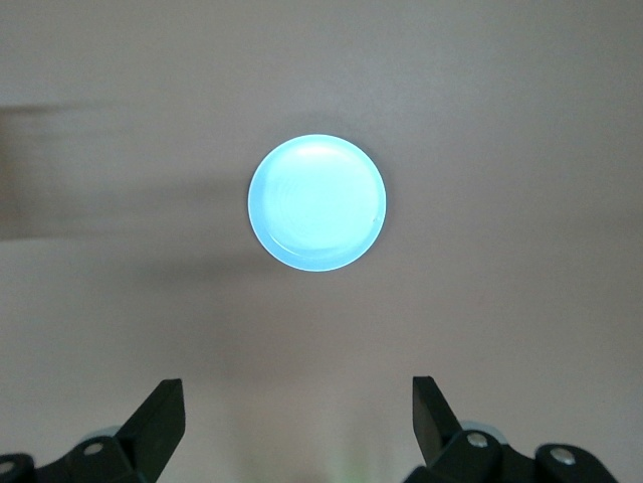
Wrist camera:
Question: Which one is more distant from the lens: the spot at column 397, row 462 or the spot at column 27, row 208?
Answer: the spot at column 397, row 462

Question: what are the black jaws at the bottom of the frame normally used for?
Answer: Gripping and picking up objects

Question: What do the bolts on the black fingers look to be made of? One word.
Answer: Metal

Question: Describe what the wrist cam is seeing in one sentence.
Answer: A round, pale blue dish-like object sits alone on a plain greyish surface, with two black gripper fingers poking in at the bottom corners.

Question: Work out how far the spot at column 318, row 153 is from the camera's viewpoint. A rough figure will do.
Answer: 0.51 metres

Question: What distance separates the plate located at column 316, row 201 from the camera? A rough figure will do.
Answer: 0.53 metres

